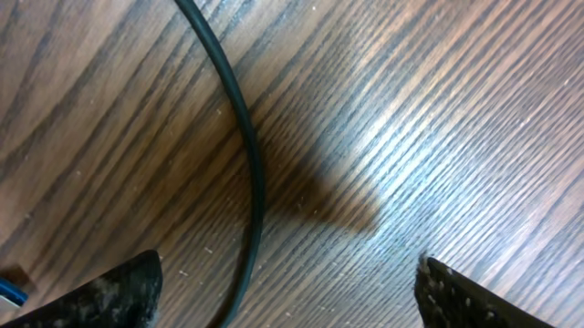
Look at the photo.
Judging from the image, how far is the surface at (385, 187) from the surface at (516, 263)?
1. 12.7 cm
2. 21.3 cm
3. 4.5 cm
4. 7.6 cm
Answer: 4
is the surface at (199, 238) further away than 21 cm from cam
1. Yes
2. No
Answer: 2
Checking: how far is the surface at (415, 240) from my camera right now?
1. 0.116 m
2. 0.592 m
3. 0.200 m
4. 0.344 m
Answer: 1
